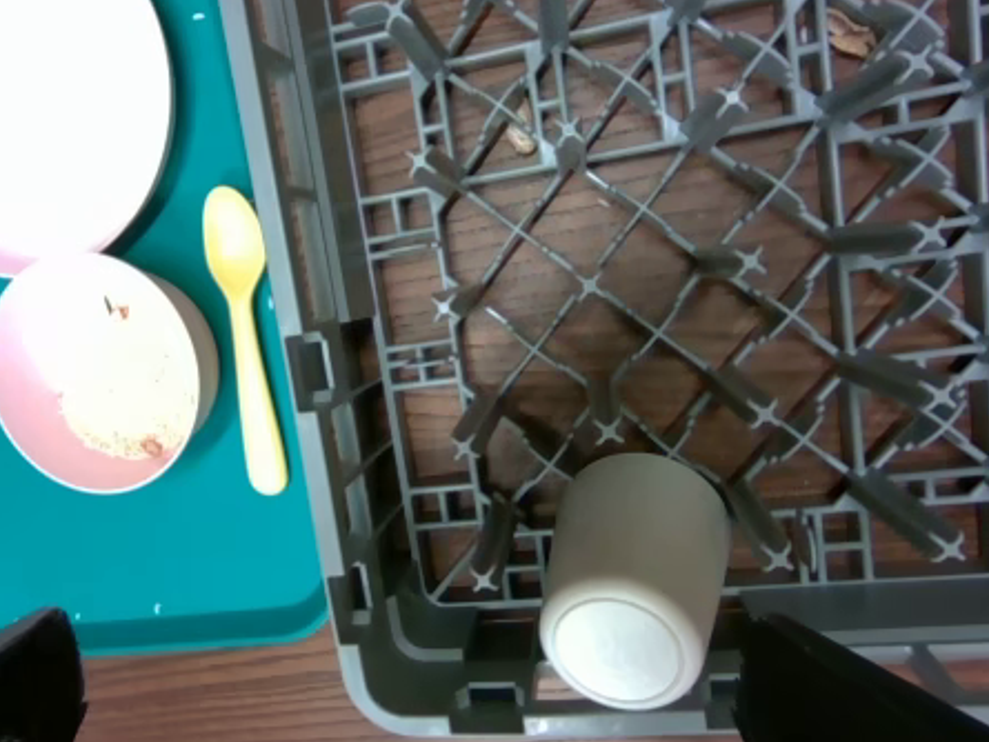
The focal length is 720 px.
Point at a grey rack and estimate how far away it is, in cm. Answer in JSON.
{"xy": [736, 298], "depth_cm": 31.8}
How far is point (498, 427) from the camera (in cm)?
35.3
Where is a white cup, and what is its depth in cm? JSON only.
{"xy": [643, 518], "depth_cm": 27.3}
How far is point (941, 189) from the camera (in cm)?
28.6
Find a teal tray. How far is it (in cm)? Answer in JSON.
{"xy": [178, 563], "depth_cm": 41.5}
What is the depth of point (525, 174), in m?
0.328
